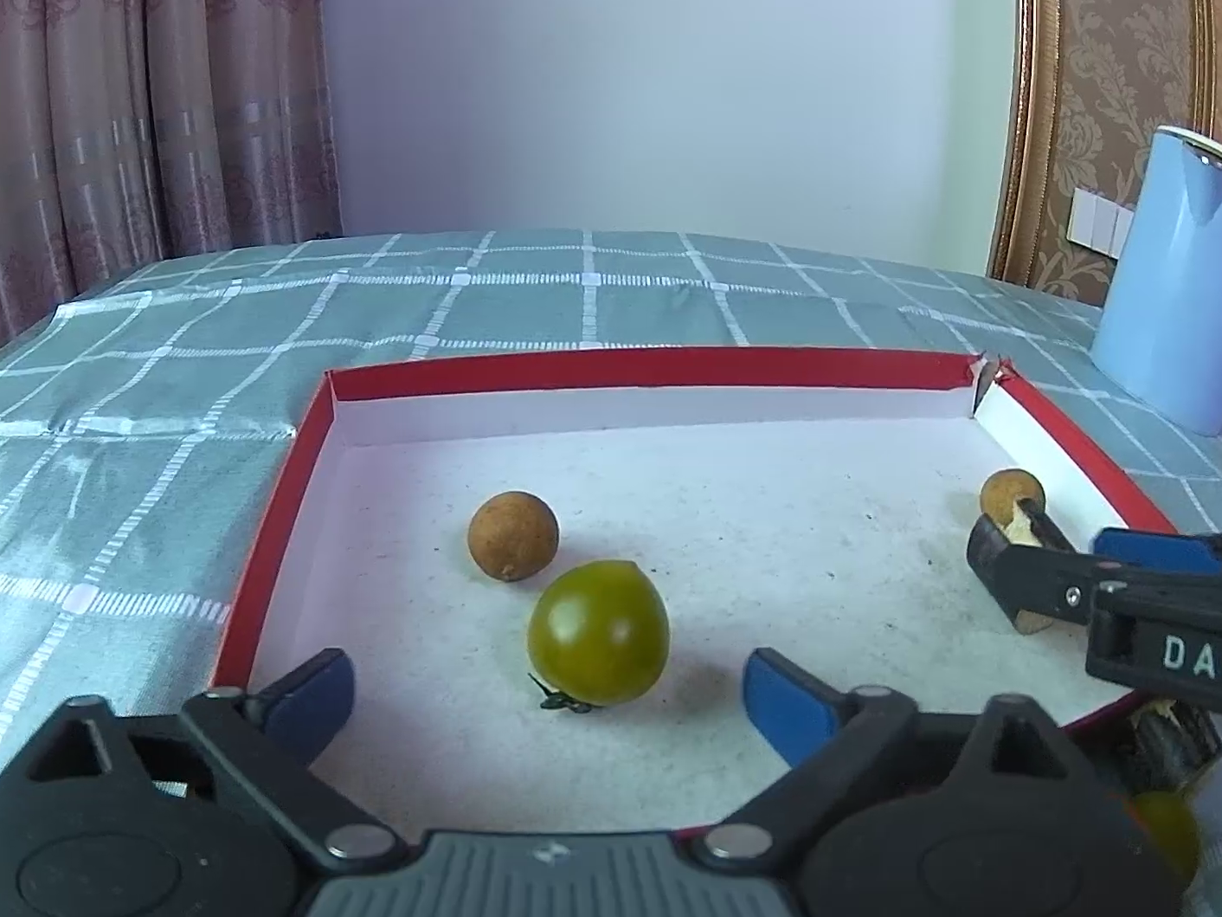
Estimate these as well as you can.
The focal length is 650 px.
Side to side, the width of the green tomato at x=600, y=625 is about 3.3 centimeters.
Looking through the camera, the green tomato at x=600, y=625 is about 14.4 centimeters away.
